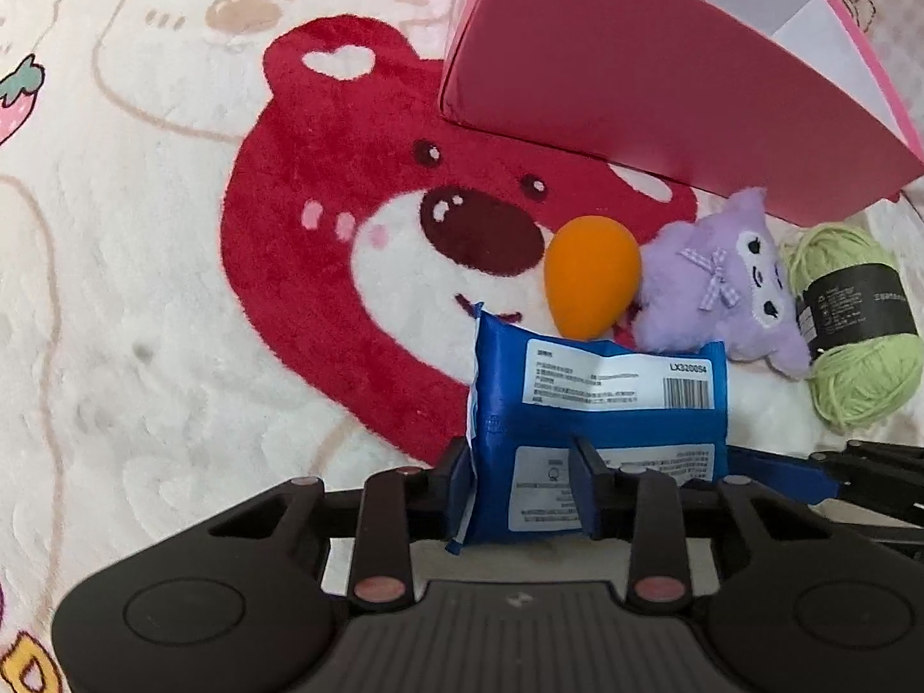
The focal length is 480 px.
If you edit the photo so the purple plush and the green yarn ball trade places, would the purple plush then be on the right or left of the green yarn ball?
Right.
In image pixel coordinates, with x growing rightward, does the orange egg-shaped sponge have a larger x value than the green yarn ball?
No.
